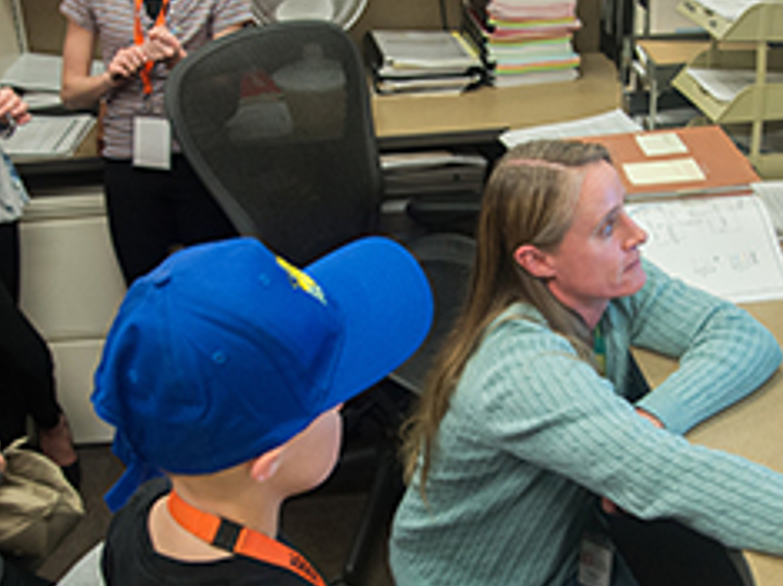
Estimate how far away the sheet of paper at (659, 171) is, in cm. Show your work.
Edges: (624, 174), (702, 169)
Real size: about 13.6 cm
Size in the image = sqrt((702 - 624)^2 + (174 - 169)^2) = 78 px
Focal length: about 1050 px
Distance from the camera = focal length * real size / size in the image = 1050 * 13.6 / 78 = 183.1 cm
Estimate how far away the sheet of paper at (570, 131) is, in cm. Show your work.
Edges: (499, 139), (637, 121)
Real size: about 30.9 cm
Size in the image = sqrt((637 - 499)^2 + (139 - 121)^2) = 139 px
Distance from the camera = focal length * real size / size in the image = 1050 * 30.9 / 139 = 233.4 cm
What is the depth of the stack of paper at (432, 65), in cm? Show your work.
Edges: (369, 61), (483, 61)
Real size: about 29.2 cm
Size in the image = 483 - 369 = 114 px
Distance from the camera = focal length * real size / size in the image = 1050 * 29.2 / 114 = 268.9 cm
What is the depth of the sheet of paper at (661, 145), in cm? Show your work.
Edges: (637, 145), (684, 143)
Real size: about 8.7 cm
Size in the image = sqrt((684 - 637)^2 + (145 - 143)^2) = 47 px
Distance from the camera = focal length * real size / size in the image = 1050 * 8.7 / 47 = 194.4 cm
